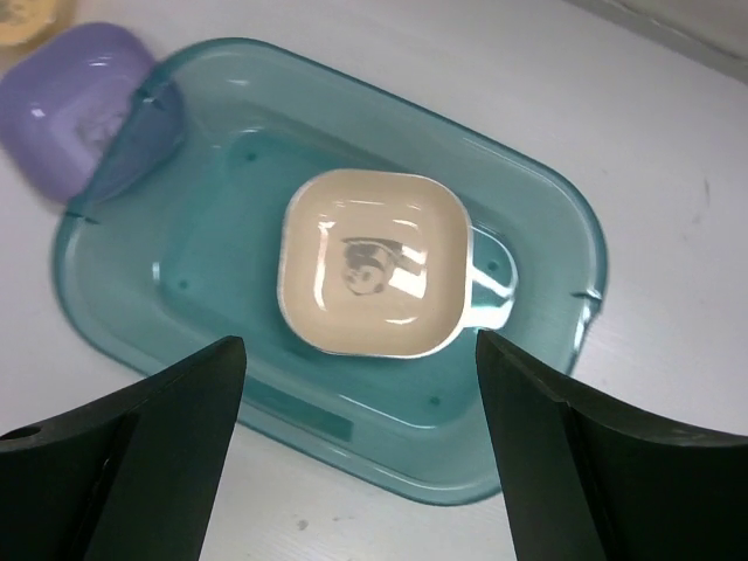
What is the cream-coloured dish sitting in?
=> The cream-coloured dish is sitting in the teal container.
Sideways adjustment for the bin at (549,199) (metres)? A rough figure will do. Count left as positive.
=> -0.13
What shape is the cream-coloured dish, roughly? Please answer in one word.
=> Square
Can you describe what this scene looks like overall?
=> A wrist camera looks down at a teal, see-through container on a pale surface, with a small cream-coloured dish inside it. A purple dish and part of a yellowish item sit at the upper left. Two dark gripper fingers reach in from the bottom of the view.
